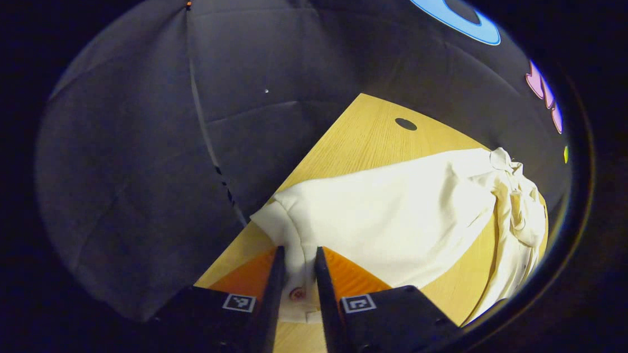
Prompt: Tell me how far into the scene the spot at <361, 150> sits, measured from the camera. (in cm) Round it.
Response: 31 centimetres

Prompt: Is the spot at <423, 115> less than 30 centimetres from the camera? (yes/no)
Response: No

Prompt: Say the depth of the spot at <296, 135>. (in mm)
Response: 611 millimetres

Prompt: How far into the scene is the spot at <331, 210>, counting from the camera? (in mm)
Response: 187 millimetres

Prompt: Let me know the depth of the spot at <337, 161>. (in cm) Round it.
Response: 29 centimetres

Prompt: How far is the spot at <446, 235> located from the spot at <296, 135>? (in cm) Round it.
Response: 56 centimetres

